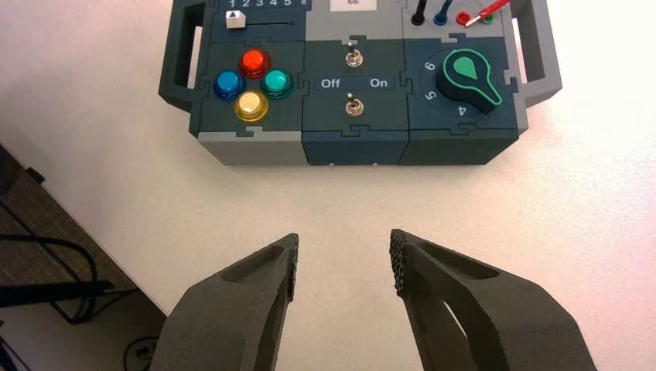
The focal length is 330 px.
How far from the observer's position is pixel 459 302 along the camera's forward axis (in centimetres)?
8.4

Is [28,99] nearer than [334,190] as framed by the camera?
No

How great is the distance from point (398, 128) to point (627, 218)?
0.931ft

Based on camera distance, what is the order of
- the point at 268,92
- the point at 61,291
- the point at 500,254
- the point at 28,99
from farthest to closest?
1. the point at 61,291
2. the point at 28,99
3. the point at 500,254
4. the point at 268,92

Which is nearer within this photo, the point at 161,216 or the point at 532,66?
the point at 532,66

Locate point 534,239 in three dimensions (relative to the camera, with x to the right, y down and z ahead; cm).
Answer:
(22.7, 6.2, 35.8)

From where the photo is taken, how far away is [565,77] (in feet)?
1.333

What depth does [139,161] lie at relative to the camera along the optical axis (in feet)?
1.339

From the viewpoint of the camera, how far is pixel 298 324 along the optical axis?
0.348 metres

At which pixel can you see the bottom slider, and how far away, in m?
(235, 18), 0.333 m

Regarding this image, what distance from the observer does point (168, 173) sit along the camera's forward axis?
40.2 cm

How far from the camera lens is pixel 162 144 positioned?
1.352 feet

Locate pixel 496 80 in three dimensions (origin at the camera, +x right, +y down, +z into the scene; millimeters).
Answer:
(163, -99, 315)

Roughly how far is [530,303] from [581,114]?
426 mm

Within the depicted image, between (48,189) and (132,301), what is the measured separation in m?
0.401

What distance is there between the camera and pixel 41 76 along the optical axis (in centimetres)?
44.8

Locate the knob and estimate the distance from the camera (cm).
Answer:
(468, 79), 29.4 cm

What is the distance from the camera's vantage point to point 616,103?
39.4 cm

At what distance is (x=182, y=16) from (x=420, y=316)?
15.00 inches
